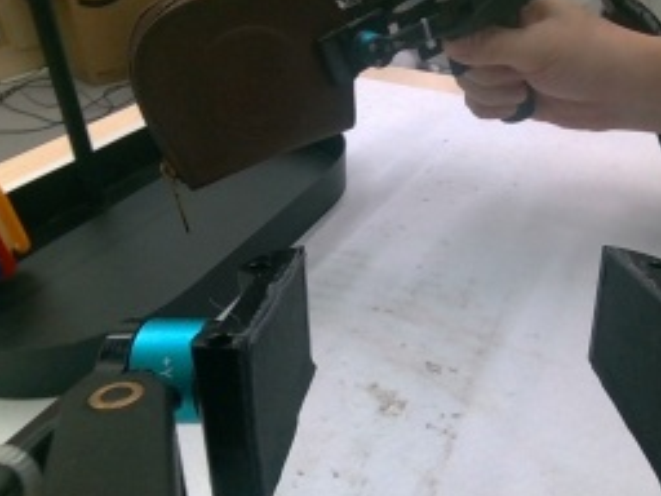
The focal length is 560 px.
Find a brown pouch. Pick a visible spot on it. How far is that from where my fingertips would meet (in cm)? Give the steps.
Where the fingertips would meet: at (450, 321), depth ~ 11.4 cm
Brown pouch: at (241, 99), depth ~ 26.2 cm
Forward = object depth - fingertip depth = 26.2 - 11.4 = 14.8 cm
Right of the fingertips ~ -8.5 cm
Down from the fingertips ~ -9.4 cm
Distance = sqrt(forward**2 + right**2 + down**2) = sqrt(14.8**2 + (-8.5)**2 + (-9.4)**2) = 19.5 cm
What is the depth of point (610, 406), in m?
0.260
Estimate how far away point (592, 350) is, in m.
0.119
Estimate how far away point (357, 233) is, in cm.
36.7
